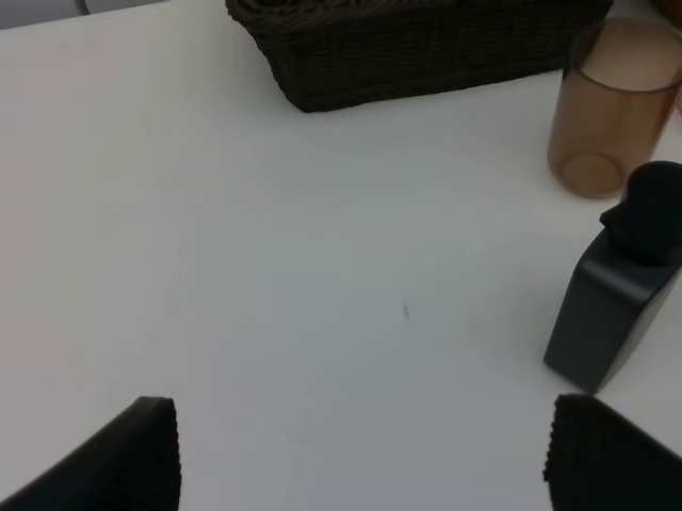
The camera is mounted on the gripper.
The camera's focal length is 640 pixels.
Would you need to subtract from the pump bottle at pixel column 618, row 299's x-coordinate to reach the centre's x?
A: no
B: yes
B
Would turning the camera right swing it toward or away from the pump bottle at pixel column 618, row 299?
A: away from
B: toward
B
